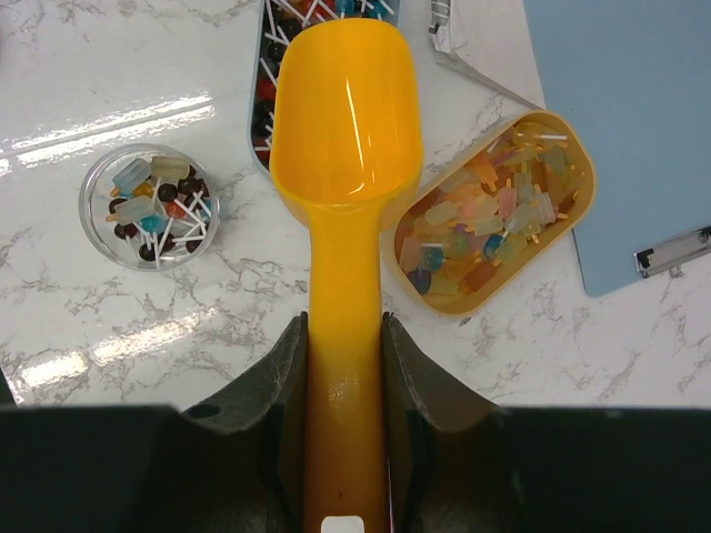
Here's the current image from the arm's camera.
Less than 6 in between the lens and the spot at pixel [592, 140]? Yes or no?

no

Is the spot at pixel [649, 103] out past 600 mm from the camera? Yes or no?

no

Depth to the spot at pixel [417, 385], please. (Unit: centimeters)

Maybe 8.7 cm.

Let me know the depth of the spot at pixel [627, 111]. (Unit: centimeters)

40.9 cm.

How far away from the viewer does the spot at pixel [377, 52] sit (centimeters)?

The spot at pixel [377, 52] sits about 17.7 cm away.

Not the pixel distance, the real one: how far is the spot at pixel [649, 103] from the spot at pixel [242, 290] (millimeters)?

Somewhere around 418 mm.

